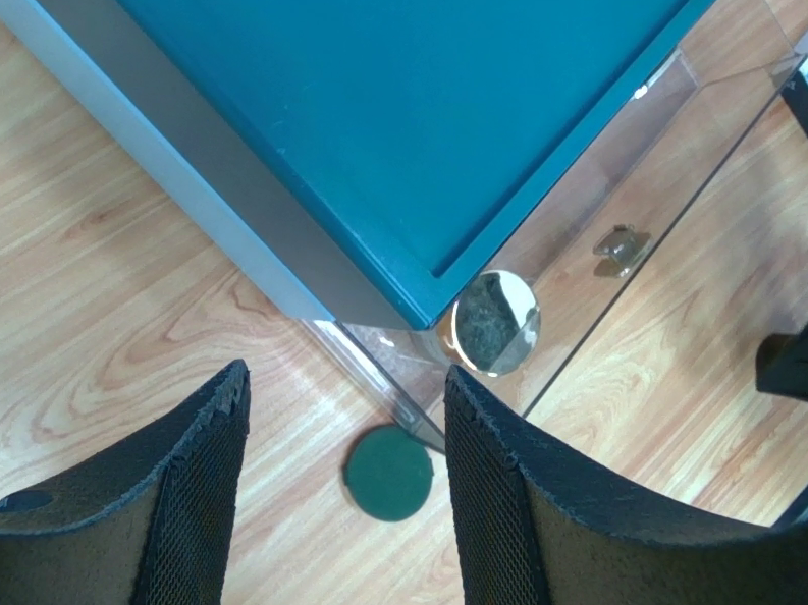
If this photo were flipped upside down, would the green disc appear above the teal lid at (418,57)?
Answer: yes
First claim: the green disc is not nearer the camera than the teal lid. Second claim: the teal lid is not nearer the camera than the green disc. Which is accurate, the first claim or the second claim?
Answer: the first claim
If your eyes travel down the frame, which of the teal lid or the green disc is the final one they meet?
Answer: the green disc
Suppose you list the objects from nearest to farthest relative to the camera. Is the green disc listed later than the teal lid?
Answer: yes
